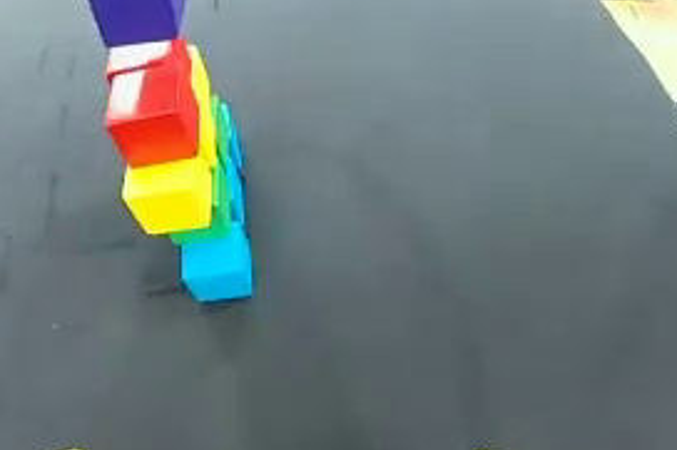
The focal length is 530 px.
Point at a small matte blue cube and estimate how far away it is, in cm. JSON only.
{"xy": [215, 269], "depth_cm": 25.6}
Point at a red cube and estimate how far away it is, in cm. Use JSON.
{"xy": [155, 120], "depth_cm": 19.1}
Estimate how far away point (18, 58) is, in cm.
42.3
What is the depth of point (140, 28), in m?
0.17
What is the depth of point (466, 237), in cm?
27.6
